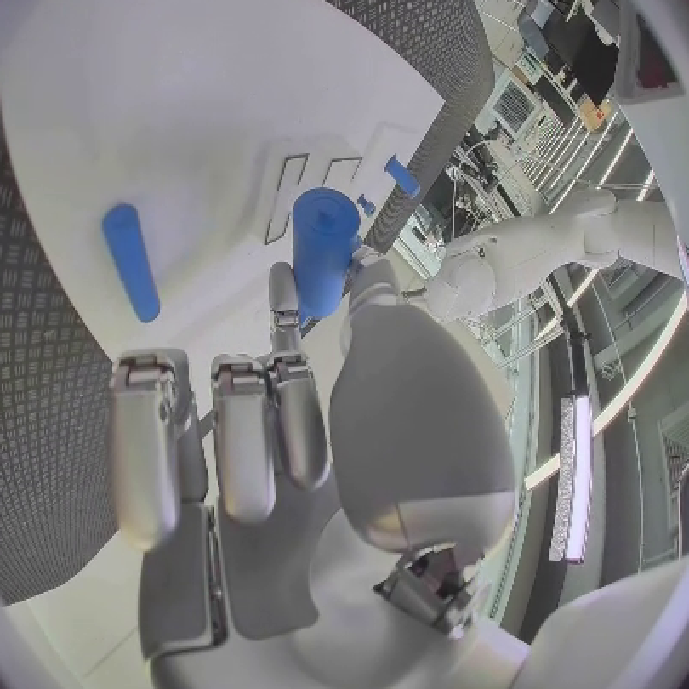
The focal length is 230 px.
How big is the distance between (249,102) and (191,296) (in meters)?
0.103

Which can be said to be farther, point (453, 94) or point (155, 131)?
point (453, 94)

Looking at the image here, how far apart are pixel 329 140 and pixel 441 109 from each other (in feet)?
0.791

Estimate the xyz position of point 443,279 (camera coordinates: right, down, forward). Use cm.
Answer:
(15.1, -7.7, 32.5)

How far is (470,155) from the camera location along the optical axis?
57.3cm

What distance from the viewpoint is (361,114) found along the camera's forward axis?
0.137m

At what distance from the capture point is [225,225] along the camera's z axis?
0.115m

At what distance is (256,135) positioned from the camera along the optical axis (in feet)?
0.291

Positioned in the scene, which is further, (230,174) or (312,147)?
(312,147)

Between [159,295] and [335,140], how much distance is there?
143mm

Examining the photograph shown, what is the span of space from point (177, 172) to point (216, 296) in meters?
0.095

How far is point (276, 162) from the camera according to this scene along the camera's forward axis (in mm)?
112

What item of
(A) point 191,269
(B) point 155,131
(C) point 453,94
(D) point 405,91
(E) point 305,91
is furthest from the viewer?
(C) point 453,94

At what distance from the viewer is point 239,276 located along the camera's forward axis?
162 millimetres

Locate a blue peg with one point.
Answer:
(131, 262)

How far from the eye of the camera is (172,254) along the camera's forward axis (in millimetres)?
95

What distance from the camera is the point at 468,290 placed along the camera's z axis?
30.9 centimetres

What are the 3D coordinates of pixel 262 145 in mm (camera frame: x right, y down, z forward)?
(-42, -83, 97)
